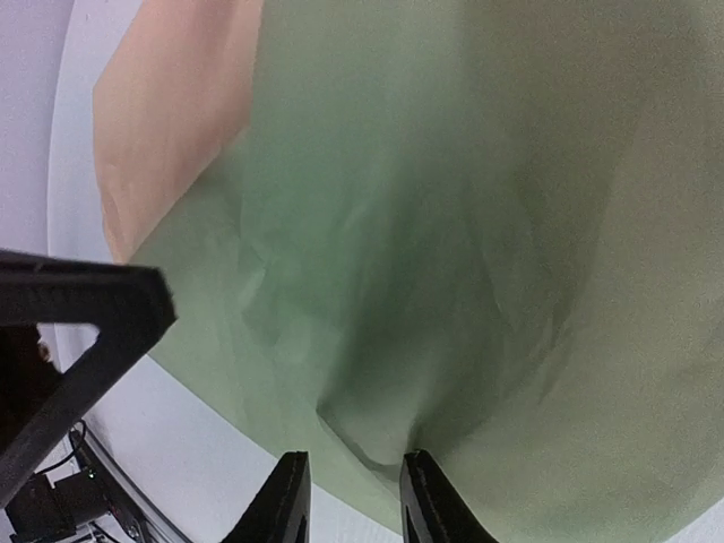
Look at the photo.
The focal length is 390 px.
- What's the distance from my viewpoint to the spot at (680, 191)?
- 8.2 centimeters
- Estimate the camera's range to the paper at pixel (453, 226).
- 12.3 centimeters
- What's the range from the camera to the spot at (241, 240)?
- 17.6 centimeters
